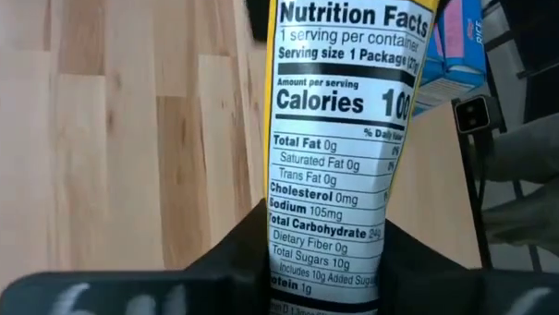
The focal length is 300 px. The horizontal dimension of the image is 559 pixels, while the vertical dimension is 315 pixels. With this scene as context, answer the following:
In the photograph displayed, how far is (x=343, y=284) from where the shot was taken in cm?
6.7

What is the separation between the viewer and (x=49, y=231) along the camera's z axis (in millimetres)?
248

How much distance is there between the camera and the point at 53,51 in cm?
27.6

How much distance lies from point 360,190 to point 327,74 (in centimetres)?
2.6

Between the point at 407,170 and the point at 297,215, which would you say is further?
the point at 407,170

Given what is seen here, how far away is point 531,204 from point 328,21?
3.661ft

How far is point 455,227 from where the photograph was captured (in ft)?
1.138

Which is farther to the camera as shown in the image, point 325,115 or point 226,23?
point 226,23

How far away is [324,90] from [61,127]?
28.7 cm

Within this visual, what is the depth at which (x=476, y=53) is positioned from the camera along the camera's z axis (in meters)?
0.214

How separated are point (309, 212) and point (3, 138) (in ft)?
0.987

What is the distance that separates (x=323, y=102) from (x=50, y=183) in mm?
283

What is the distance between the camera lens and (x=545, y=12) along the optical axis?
1743 millimetres

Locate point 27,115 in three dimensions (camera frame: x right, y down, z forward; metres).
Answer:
(-0.218, -0.037, 0.259)

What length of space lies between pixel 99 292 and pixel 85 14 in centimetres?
34.5

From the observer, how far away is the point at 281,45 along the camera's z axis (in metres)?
0.065

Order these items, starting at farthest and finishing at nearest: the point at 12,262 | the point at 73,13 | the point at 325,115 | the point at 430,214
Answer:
the point at 430,214 > the point at 73,13 > the point at 12,262 > the point at 325,115

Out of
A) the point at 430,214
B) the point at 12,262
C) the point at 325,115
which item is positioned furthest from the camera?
the point at 430,214

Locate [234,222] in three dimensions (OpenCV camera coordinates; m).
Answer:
(-0.046, 0.065, 0.302)

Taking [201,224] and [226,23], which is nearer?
[201,224]

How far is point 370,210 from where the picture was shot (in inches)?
2.55

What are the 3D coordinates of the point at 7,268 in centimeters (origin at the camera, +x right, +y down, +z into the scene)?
(-21.3, 8.7, 23.4)

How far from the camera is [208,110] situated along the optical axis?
1.036ft
